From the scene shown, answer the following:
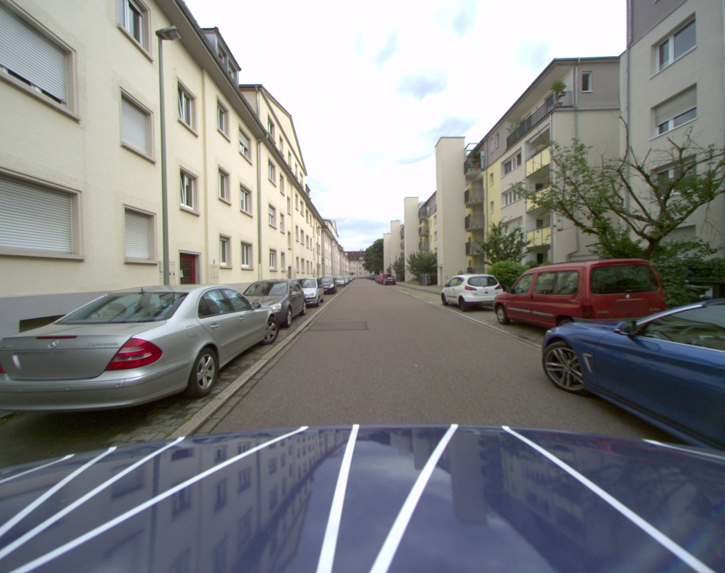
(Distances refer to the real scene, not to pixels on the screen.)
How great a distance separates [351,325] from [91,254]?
6.92 meters

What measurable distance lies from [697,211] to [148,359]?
1561 centimetres

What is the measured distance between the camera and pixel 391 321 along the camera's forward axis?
1017cm

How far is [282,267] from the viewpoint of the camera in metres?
23.4

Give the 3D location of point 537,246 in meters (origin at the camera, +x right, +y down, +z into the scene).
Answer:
(13.15, -3.00, 22.02)

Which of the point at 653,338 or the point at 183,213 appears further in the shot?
the point at 183,213

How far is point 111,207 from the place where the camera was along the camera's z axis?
7.19 metres

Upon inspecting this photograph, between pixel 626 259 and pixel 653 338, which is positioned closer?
pixel 653 338

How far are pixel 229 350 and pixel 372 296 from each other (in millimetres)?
17516

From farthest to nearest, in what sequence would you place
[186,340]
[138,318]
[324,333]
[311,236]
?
[311,236] → [324,333] → [138,318] → [186,340]

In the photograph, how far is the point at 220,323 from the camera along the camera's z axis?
465 cm

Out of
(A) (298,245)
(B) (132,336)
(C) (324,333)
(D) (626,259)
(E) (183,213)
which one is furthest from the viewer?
(A) (298,245)

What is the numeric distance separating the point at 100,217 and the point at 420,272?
37.7 meters

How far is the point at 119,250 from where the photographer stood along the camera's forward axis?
743 cm

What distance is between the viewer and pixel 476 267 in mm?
33043

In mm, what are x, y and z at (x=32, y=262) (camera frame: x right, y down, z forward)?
(-6210, -461, 5368)

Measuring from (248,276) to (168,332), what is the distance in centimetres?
1348

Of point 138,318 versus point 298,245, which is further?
point 298,245

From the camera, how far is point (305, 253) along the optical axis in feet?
105

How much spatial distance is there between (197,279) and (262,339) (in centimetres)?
706

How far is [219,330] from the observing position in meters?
4.28

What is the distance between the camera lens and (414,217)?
55441mm

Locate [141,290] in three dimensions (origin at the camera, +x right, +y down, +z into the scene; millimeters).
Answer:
(-6316, 117, 8209)
